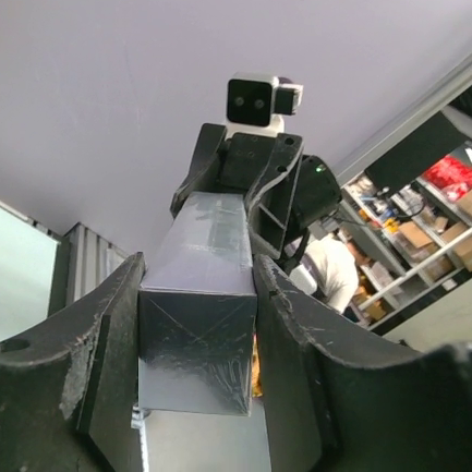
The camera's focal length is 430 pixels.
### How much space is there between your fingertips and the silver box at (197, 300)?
approx. 1.0 inches

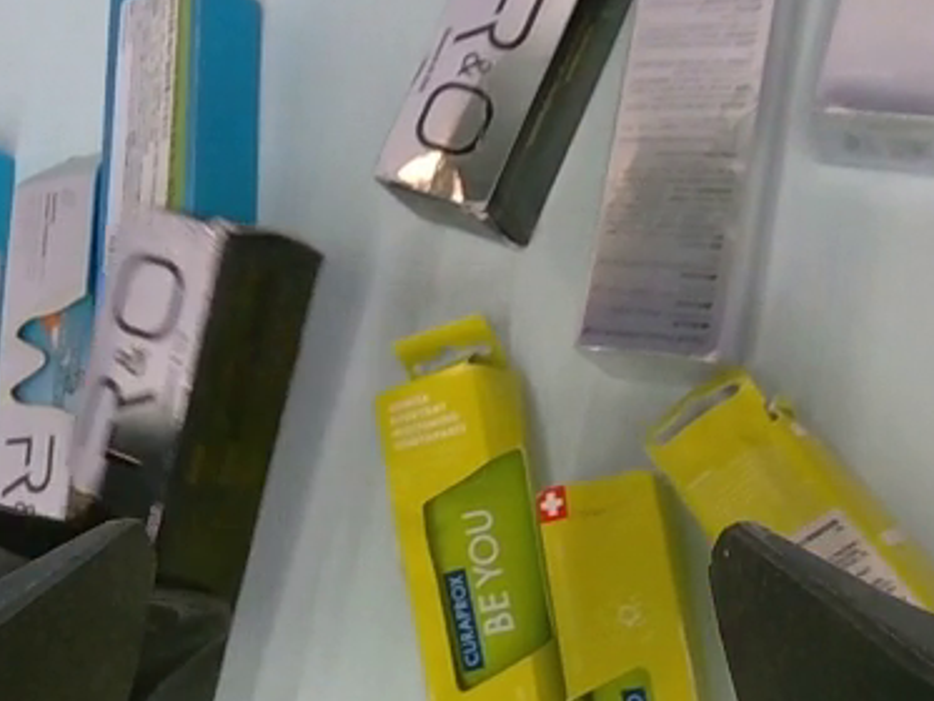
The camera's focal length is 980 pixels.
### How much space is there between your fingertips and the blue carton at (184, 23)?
approx. 12.3 inches

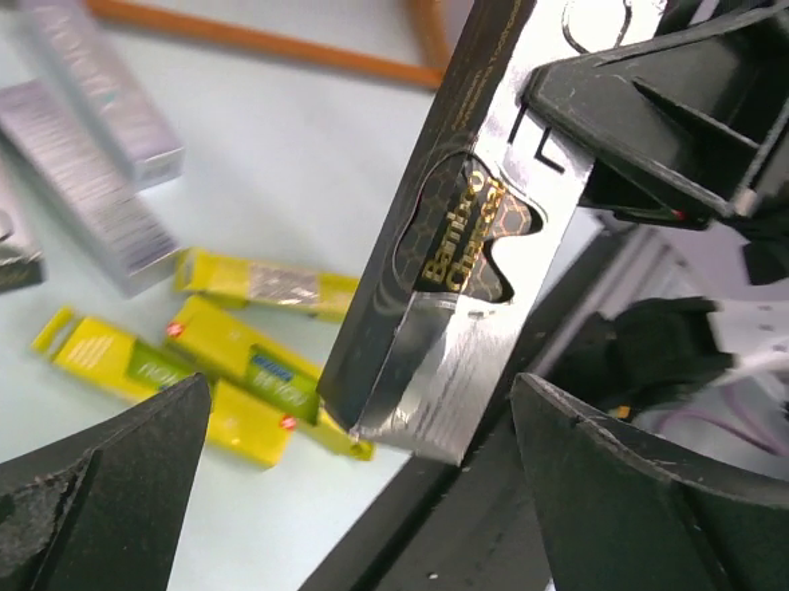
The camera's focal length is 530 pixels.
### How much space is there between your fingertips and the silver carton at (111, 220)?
approx. 11.5 inches

